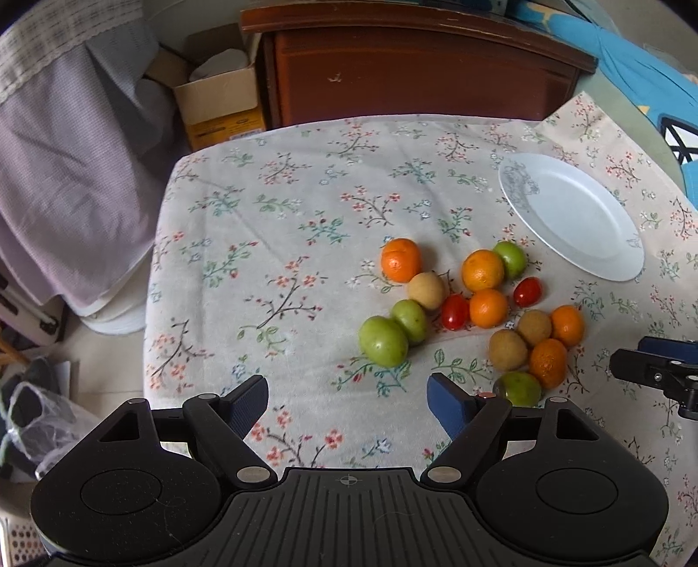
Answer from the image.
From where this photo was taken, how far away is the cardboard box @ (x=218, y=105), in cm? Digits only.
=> 39.9
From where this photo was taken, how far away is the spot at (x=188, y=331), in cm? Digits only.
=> 21.6
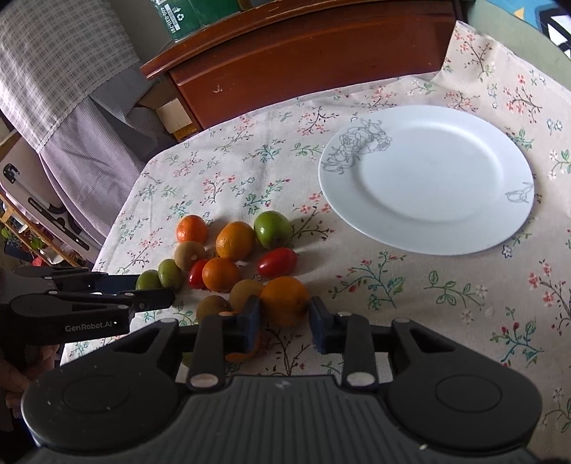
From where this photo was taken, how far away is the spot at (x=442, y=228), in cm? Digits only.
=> 16.6
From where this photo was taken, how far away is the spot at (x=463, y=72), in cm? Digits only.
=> 24.1
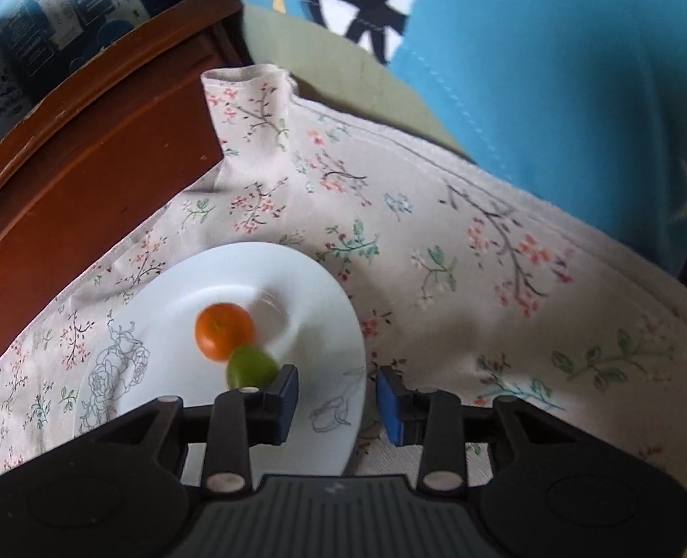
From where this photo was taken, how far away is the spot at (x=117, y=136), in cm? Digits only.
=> 24.8
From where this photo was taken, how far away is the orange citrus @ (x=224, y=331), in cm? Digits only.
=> 18.3
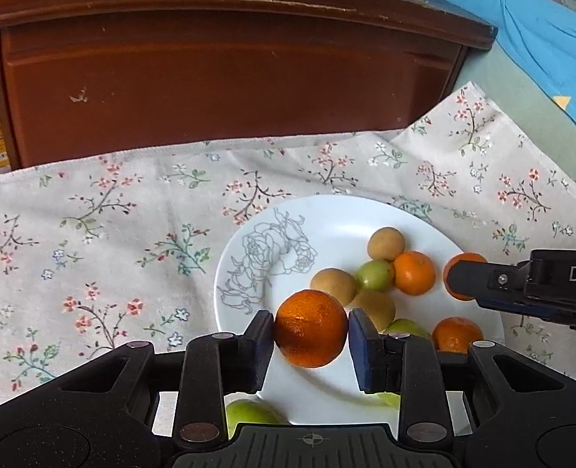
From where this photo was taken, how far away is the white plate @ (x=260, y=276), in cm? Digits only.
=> 25.4
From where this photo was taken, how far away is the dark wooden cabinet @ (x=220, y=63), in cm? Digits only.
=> 28.7
